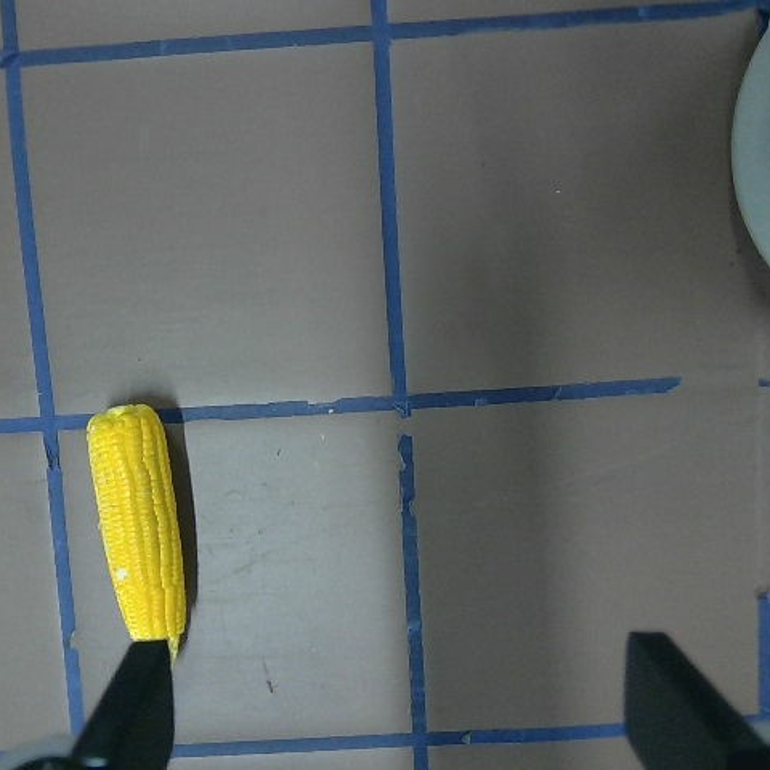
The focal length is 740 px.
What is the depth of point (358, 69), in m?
0.48
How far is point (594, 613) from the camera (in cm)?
51.8
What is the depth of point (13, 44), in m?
0.49
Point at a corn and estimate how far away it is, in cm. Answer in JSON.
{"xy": [129, 456], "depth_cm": 47.1}
